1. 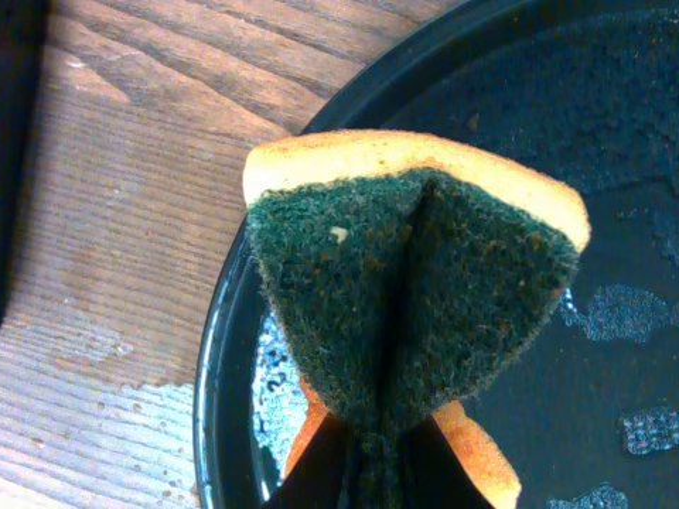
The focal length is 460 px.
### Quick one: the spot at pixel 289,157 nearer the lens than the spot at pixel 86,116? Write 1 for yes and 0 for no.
1

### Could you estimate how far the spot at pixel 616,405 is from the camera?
Estimated at 18.0 cm.

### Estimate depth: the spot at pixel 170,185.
Somewhere near 18.9 cm.

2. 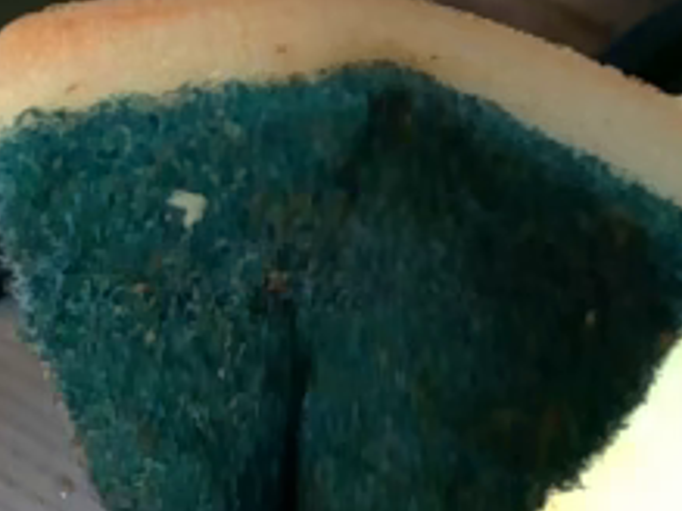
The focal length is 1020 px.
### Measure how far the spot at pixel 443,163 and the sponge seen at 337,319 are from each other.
1.3 cm or so.

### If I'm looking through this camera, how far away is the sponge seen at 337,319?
Looks like 6.9 cm.

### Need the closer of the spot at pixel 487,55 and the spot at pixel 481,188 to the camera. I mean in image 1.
The spot at pixel 481,188.

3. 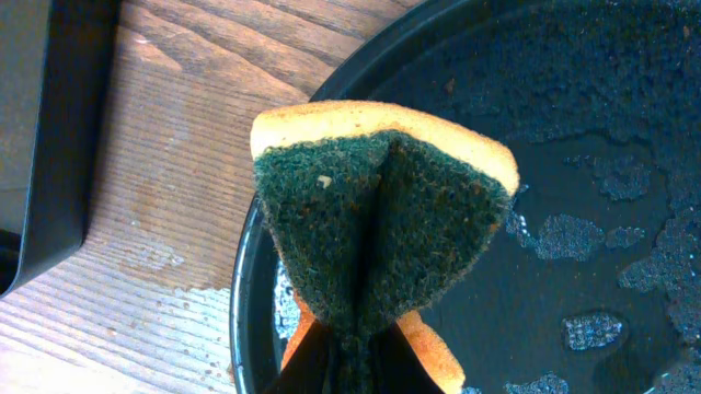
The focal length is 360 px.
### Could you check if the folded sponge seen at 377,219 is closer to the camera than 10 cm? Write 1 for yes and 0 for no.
1

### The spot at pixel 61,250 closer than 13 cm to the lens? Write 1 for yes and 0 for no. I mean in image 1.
0

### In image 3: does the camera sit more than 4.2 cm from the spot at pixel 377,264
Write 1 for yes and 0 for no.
1

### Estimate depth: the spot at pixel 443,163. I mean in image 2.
The spot at pixel 443,163 sits about 6.8 cm away.

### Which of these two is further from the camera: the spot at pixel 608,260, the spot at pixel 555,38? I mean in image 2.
I think the spot at pixel 555,38.

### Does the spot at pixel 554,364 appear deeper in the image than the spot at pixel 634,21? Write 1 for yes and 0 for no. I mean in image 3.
1

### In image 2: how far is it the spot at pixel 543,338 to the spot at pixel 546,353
The distance is about 0.1 cm.

